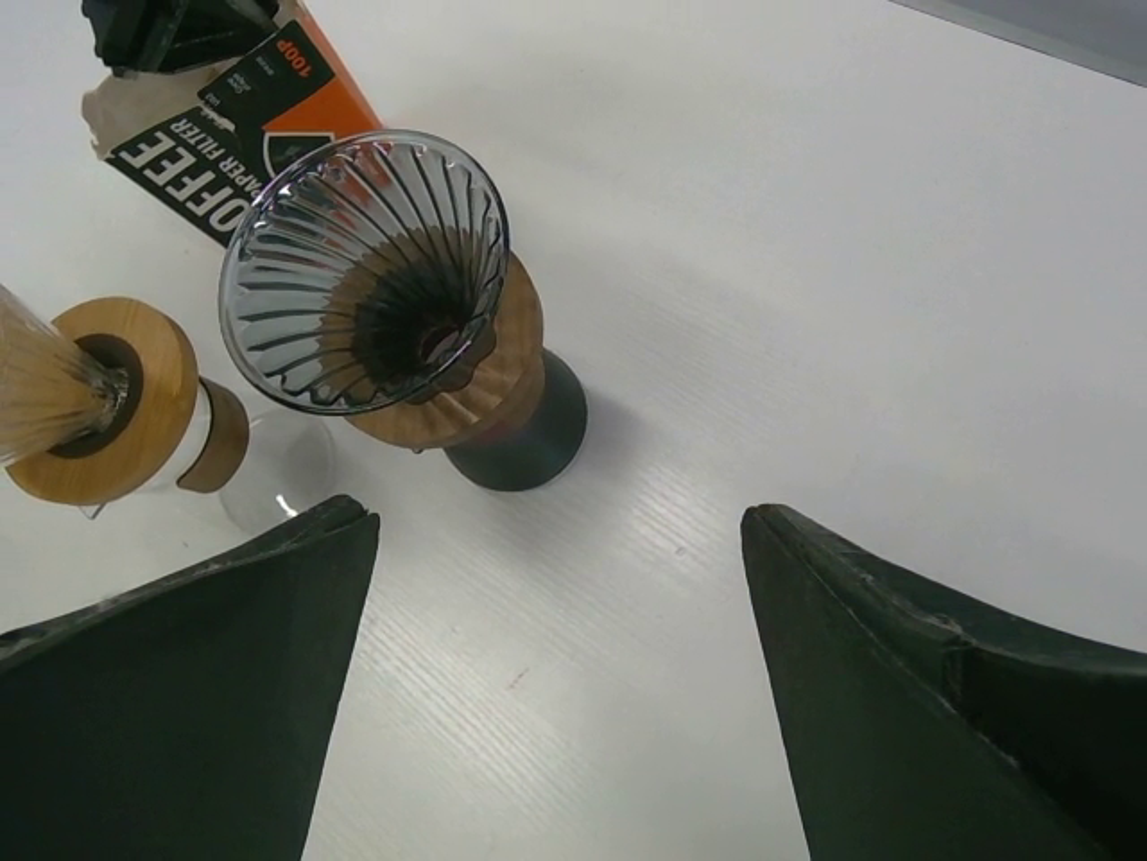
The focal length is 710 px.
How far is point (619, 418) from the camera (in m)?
0.418
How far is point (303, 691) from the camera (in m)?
0.111
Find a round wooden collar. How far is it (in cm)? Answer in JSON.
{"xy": [504, 393], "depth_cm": 28.3}
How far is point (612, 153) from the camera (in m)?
0.469
